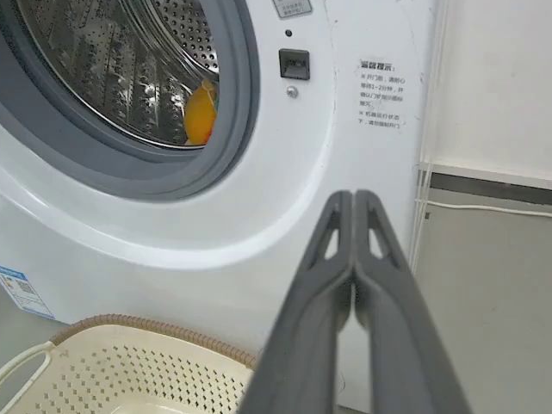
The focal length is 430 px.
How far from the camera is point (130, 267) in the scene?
529 millimetres

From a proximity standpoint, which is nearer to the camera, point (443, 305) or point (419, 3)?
point (419, 3)

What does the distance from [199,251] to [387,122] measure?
11.01 inches

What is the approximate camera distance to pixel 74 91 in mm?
545

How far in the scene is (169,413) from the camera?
2.023 ft

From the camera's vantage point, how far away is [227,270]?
18.01 inches

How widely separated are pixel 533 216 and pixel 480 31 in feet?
1.271

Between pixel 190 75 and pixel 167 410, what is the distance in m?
0.496

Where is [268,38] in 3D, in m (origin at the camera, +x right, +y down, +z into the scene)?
(-0.006, -0.122, 0.300)

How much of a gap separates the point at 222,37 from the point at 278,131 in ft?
0.272

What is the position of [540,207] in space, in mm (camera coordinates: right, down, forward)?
(543, 4, 802)

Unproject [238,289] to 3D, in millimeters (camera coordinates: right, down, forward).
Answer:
(-39, 87, 470)

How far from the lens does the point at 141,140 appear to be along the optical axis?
1.802 feet

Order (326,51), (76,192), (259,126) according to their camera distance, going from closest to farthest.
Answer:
(326,51)
(259,126)
(76,192)

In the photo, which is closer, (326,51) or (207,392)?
(326,51)

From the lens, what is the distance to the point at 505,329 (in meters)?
0.633

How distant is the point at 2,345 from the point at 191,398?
0.355m

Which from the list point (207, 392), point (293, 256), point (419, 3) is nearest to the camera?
point (419, 3)

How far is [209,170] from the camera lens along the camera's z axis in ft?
1.324

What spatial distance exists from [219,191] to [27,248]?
1.091ft

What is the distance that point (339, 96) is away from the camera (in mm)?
282

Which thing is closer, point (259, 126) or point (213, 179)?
point (259, 126)

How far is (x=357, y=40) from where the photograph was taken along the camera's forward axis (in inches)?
9.97
